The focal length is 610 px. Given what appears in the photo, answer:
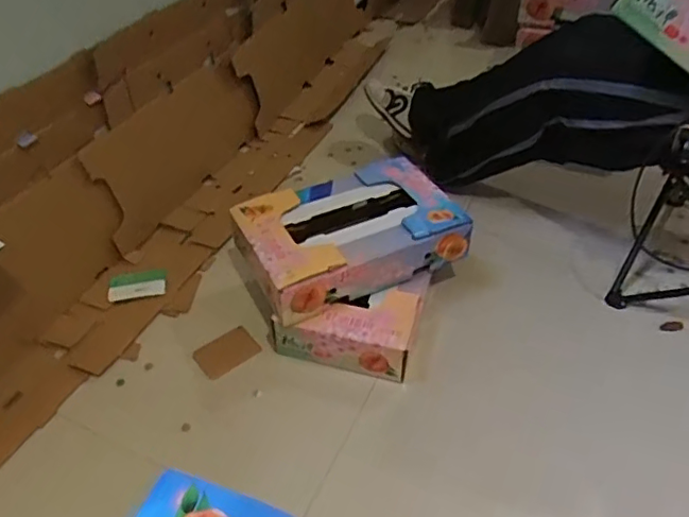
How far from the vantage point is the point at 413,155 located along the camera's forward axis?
157.9 cm

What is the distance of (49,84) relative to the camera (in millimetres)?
1098

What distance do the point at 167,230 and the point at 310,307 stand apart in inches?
18.23

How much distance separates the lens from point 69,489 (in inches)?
37.54

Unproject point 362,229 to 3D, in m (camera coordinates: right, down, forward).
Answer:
(0.033, -0.052, 1.103)

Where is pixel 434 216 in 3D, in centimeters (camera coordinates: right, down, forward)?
(17.1, -8.1, 114.8)

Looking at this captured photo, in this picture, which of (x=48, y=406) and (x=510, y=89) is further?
(x=510, y=89)

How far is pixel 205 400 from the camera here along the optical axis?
108.5 cm

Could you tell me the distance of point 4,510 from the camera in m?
0.925

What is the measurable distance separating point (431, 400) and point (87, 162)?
0.825 metres

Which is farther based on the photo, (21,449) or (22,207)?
(22,207)

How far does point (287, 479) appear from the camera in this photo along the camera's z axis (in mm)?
1023

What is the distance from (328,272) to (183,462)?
39.6 cm

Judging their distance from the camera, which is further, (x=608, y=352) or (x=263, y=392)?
(x=608, y=352)

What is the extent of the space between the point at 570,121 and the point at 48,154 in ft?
3.274

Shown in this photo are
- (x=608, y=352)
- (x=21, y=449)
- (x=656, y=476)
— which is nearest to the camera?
(x=21, y=449)

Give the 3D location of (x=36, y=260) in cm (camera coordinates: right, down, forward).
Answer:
(-58.6, 0.4, 115.2)

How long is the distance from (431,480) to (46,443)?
65.2 centimetres

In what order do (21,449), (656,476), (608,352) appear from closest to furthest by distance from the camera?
(21,449)
(656,476)
(608,352)

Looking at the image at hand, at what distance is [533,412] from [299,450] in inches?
18.03

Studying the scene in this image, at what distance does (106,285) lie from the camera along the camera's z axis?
1261mm

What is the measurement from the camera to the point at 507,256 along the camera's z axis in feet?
4.460

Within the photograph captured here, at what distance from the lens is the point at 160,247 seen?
4.345 ft
